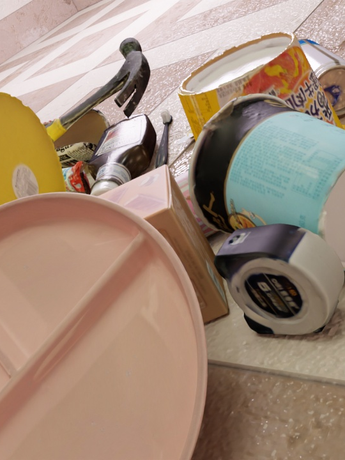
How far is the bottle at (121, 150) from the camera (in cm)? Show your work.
Opposite edges: (87, 167), (156, 135)
Physical span parallel to the image plane ≈ 9.1 cm
Span in pixels = √((156 - 87)² + (167 - 135)²) = 76 px
Focal length ≈ 590 px
Depth = focal length × physical span / span in pixels = 590 × 9.1 / 76 = 70.6 cm
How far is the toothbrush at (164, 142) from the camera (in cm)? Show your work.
Opposite edges: (167, 110), (160, 166)
Physical span parallel to the image plane ≈ 7.3 cm
Span in pixels = √((167 - 160)² + (166 - 110)²) = 56 px
Depth = focal length × physical span / span in pixels = 590 × 7.3 / 56 = 76.9 cm
